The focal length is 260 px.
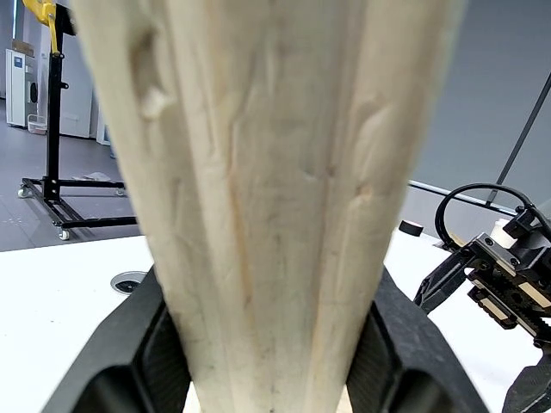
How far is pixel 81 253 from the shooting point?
0.368 m

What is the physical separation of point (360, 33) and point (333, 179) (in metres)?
0.021

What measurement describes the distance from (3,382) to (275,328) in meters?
0.261

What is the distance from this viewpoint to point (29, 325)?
242 millimetres

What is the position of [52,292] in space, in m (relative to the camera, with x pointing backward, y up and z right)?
(-0.288, -0.075, -0.245)

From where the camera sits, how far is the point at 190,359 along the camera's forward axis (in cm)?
6.6

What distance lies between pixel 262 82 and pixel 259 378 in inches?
2.65

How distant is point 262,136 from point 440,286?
19.6 cm

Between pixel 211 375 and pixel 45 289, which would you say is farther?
pixel 45 289

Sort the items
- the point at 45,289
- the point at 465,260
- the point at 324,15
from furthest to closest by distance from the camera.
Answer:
the point at 45,289 → the point at 465,260 → the point at 324,15

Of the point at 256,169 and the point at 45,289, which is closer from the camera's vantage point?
the point at 256,169

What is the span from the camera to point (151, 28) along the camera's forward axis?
0.036 meters

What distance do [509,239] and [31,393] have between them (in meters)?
0.398

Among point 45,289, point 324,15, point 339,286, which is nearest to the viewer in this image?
point 324,15

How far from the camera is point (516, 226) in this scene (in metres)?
0.205

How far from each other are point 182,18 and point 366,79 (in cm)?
2.7

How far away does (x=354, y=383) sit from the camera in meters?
0.067

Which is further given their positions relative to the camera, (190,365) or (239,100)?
(190,365)

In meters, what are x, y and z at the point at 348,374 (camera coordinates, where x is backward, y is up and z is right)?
(-0.070, -0.040, 0.019)

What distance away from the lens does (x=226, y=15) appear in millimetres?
35

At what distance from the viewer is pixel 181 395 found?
0.218 feet

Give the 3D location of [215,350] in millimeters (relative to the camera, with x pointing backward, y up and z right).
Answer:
(-64, -31, -15)

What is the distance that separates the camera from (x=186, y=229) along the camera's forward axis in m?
0.051
